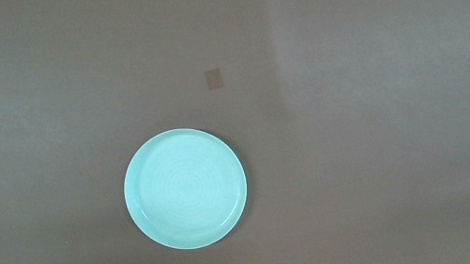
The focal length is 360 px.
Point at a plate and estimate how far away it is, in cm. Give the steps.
Position in the image: (185, 183)
Edges: (124, 188), (246, 188)
Apparent size = 246 - 124 = 122 px
Real size ≈ 18.6 cm
Distance = focal length · real size / apparent size = 360 · 18.6 / 122 = 54.9 cm
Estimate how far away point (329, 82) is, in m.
0.561
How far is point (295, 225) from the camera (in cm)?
57.6
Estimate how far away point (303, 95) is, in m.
0.562
